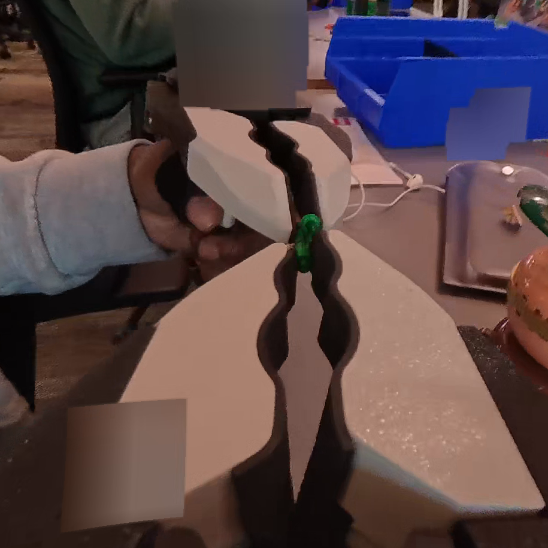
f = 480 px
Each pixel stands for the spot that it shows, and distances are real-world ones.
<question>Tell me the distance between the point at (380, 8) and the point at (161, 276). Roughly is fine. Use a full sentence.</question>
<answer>The straight-line distance between the point at (380, 8) and the point at (161, 276) is 39 inches.</answer>
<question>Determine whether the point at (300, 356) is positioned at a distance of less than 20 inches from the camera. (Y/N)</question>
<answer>Y</answer>
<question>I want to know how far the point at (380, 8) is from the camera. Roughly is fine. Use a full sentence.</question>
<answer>The distance from the camera to the point at (380, 8) comes out to 44 inches.</answer>
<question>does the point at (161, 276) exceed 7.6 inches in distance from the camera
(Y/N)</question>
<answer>Y</answer>
